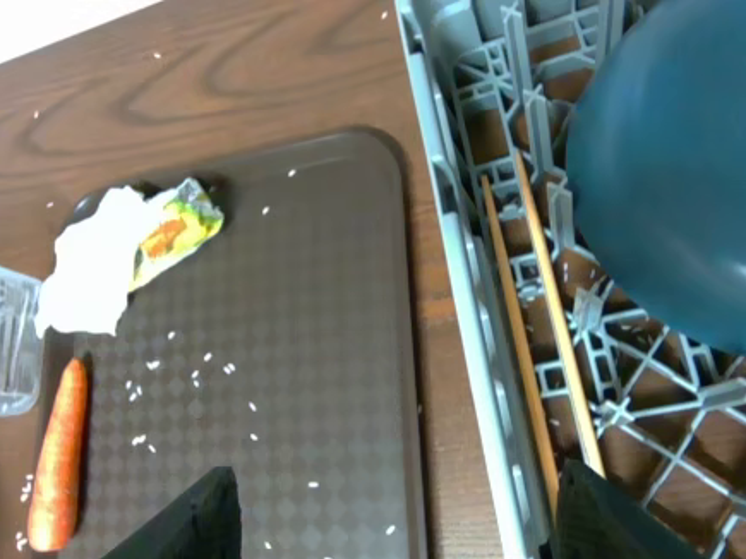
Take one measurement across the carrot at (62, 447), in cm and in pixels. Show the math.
Physical size ~ 13.6 cm
Endpoints: (48, 550), (75, 358)
Apparent size = sqrt((75 - 48)**2 + (550 - 358)**2) = 194 px
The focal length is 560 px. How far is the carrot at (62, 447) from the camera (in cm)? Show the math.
Depth = focal length * physical size / apparent size = 560 * 13.6 / 194 = 39.3 cm
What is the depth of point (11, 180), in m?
0.515
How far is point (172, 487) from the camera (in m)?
0.390
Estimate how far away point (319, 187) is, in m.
0.408
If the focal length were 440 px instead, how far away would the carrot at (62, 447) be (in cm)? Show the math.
Depth = focal length * physical size / apparent size = 440 * 13.6 / 194 = 30.8 cm
